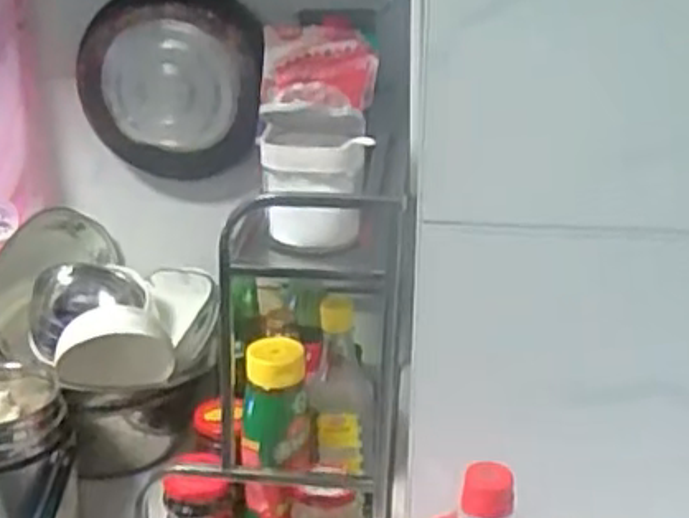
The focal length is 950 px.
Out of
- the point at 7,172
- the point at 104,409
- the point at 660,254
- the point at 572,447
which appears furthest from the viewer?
the point at 7,172

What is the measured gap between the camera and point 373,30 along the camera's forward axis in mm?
1107

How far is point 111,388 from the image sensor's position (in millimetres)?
1046

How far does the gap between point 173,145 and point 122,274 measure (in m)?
0.181

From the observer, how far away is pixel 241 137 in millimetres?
1181

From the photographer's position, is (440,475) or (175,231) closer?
(440,475)

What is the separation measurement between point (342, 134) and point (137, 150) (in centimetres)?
48.9

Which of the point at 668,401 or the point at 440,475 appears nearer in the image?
the point at 668,401

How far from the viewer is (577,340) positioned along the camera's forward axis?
73.2cm

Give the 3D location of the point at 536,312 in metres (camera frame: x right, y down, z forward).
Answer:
(0.144, 0.040, 0.731)

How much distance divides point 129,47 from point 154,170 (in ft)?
0.543

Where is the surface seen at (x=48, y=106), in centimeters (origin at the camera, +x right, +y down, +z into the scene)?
(-40.8, -21.0, 127.7)

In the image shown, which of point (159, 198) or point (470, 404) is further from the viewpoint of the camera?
point (159, 198)

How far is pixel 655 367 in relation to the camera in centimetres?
72.5

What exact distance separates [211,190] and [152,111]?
0.129m

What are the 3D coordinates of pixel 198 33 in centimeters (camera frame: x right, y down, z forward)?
(-18.2, -28.2, 116.8)

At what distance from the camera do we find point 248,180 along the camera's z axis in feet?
3.979

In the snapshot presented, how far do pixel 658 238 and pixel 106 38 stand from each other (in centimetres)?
83.2

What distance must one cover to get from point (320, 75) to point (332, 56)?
0.025 m

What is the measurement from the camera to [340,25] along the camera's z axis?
1.094 meters

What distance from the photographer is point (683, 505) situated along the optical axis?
30.09 inches

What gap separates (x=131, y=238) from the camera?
1.344 metres

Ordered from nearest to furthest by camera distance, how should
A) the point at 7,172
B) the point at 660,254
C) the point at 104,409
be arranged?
the point at 660,254, the point at 104,409, the point at 7,172
